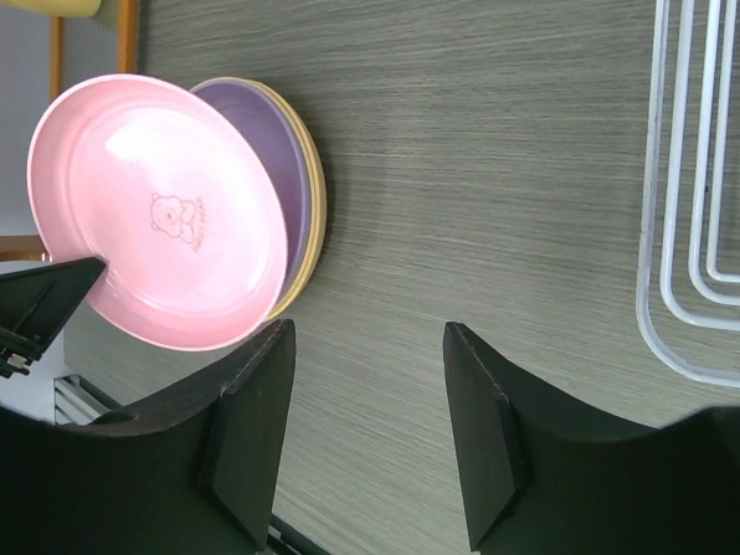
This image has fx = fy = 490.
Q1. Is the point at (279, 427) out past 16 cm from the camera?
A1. No

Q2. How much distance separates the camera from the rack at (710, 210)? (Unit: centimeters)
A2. 22.6 cm

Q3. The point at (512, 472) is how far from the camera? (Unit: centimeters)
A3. 7.5 cm

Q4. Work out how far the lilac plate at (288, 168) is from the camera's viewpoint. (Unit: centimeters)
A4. 35.4 cm

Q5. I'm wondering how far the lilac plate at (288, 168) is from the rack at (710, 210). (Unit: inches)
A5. 10.2 in

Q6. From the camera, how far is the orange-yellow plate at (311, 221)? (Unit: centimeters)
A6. 34.1 cm

